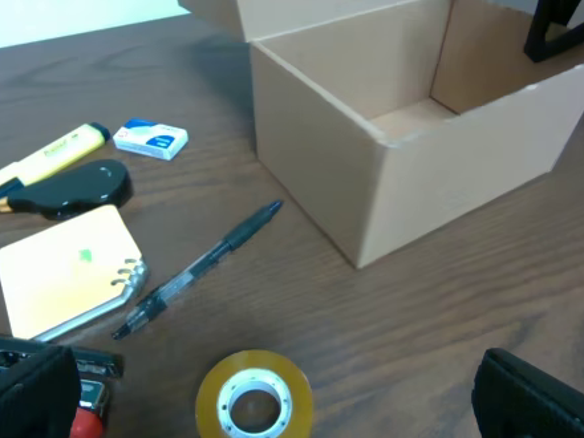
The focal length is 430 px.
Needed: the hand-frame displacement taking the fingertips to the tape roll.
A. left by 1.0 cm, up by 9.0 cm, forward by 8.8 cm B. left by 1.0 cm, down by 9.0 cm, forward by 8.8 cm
B
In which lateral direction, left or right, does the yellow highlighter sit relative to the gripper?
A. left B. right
A
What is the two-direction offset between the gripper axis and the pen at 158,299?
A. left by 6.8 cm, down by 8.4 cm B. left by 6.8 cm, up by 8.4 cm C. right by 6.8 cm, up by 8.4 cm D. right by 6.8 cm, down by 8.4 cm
A
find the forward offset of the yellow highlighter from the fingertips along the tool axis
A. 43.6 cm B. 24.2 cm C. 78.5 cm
B
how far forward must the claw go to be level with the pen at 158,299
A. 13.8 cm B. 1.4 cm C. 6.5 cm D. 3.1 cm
A
